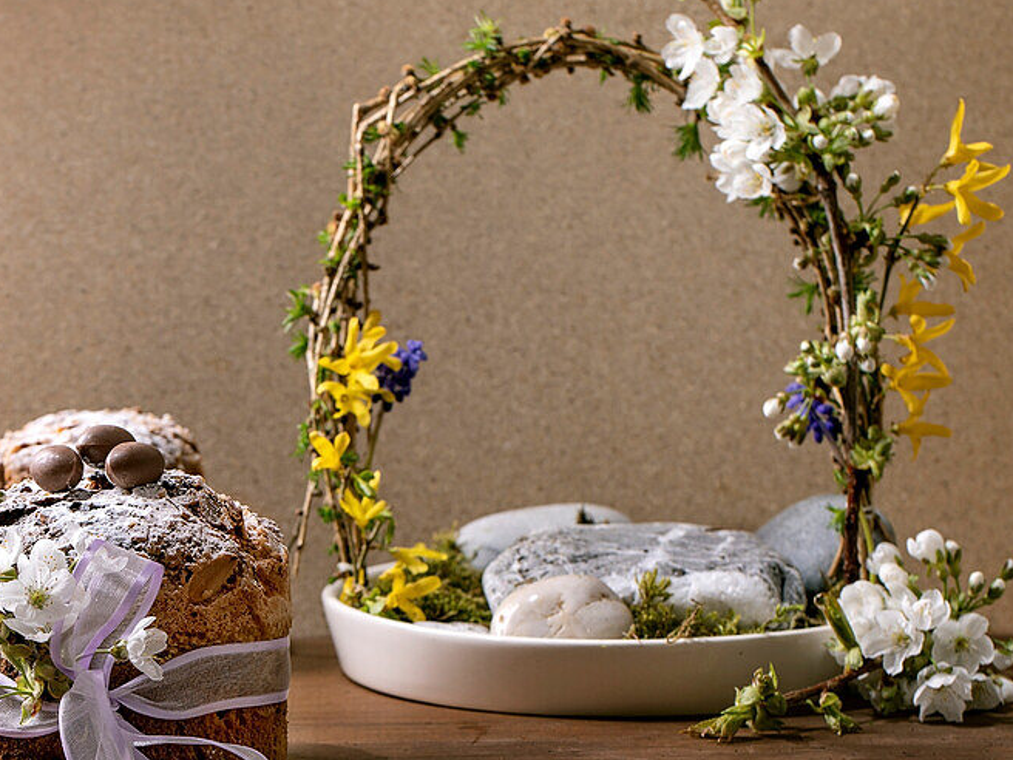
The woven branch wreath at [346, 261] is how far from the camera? Depth: 96.6 centimeters.
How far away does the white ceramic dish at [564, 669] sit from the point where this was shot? The depth is 89.7 centimeters.
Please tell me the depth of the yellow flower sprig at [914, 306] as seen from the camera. Its depth is about 91.4 centimeters.
